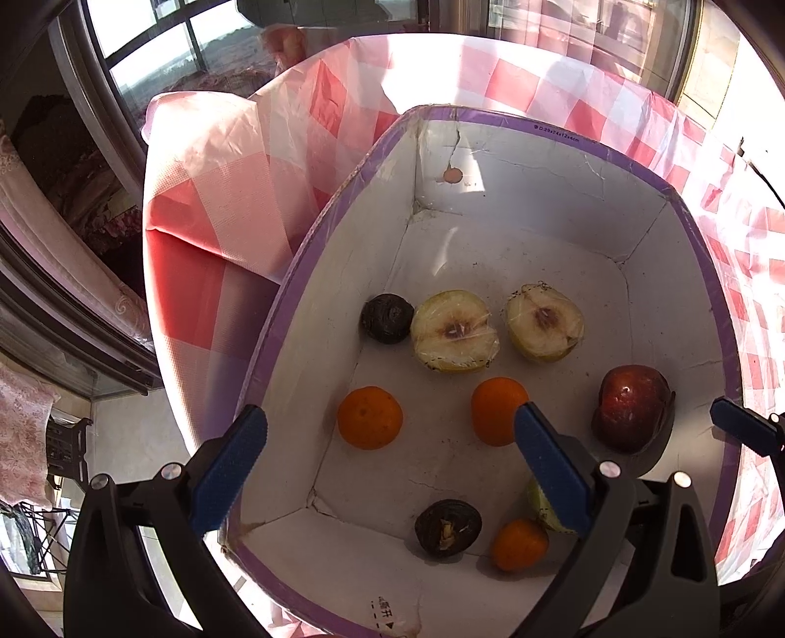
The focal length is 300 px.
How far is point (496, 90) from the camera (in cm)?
25.5
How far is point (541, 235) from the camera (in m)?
0.27
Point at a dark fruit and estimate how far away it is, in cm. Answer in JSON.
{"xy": [385, 317], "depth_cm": 21.7}
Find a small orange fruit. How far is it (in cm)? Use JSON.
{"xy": [369, 412], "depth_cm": 18.5}
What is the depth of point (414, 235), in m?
0.28
